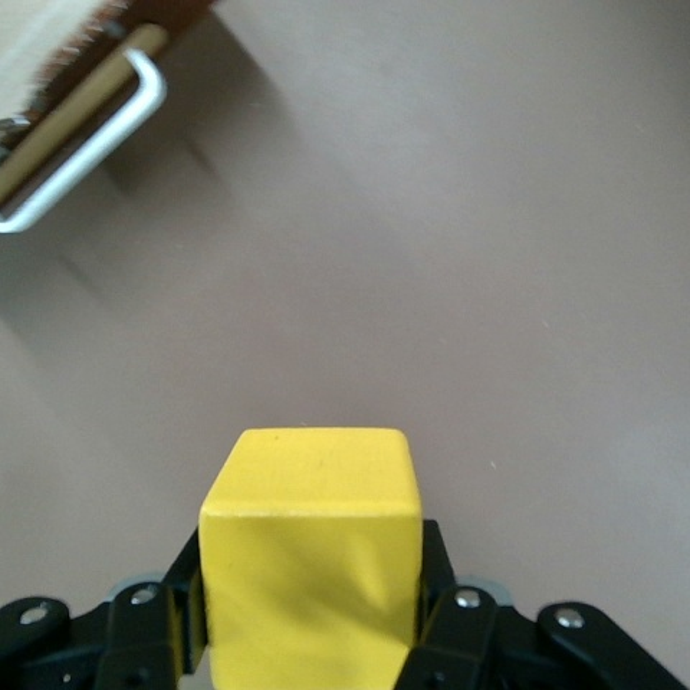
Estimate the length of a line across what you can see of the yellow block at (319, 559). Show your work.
True size: about 4.8 cm
Endpoints: (201, 559), (420, 559)
Size in the image = 420 - 201 = 219 px
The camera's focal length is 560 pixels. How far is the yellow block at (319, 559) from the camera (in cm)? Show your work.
Distance = focal length * true size / size in the image = 560 * 4.8 / 219 = 12.3 cm
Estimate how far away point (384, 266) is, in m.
0.526
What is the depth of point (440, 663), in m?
0.089
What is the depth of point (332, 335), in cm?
54.0
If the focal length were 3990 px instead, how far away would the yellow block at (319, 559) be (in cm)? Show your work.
Distance = focal length * true size / size in the image = 3990 * 4.8 / 219 = 87.5 cm
